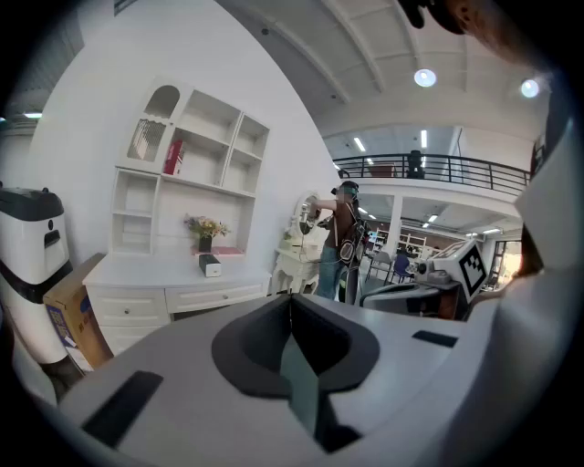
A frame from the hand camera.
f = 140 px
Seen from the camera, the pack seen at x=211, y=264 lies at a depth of 0.658 m.
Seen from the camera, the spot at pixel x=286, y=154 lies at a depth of 1.527 m.
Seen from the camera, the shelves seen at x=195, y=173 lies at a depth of 0.933 m.
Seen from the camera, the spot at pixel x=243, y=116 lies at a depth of 0.862 m.
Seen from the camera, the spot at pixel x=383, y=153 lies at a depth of 3.836 m.
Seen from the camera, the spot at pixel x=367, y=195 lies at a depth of 4.034 m.
